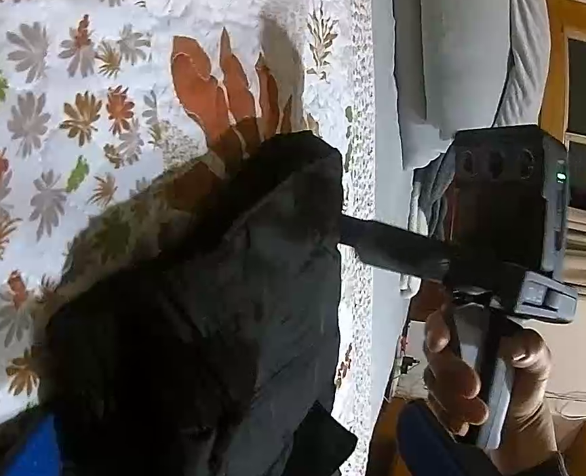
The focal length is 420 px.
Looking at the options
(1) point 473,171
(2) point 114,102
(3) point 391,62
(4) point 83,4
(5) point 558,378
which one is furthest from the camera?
(5) point 558,378

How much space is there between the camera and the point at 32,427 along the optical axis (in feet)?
0.250

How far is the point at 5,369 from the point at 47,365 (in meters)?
0.014

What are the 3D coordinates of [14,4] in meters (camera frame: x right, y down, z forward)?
(-0.054, -0.052, 0.062)

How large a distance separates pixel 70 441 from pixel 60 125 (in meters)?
0.082

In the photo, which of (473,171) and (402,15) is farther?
(402,15)

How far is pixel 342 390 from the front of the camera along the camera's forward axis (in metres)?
0.679

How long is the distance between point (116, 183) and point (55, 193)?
0.080 ft

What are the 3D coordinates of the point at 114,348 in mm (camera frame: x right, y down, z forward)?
(-43, 26, 91)

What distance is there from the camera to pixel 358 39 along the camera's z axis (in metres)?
0.511

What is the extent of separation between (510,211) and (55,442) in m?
0.232

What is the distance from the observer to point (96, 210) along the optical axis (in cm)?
10.1

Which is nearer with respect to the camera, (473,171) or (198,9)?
(198,9)

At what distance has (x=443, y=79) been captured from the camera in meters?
0.935

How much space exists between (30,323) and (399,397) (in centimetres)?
277.8

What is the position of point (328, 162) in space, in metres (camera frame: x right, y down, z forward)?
(0.016, -0.034, 0.184)

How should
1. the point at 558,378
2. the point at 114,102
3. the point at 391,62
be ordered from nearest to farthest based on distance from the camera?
the point at 114,102
the point at 391,62
the point at 558,378

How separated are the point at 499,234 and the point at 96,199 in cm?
20.7

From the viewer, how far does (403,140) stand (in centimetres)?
111.7

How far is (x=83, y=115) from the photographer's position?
0.298 feet

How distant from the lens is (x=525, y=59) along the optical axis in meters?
0.901

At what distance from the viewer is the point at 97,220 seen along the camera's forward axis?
0.102m
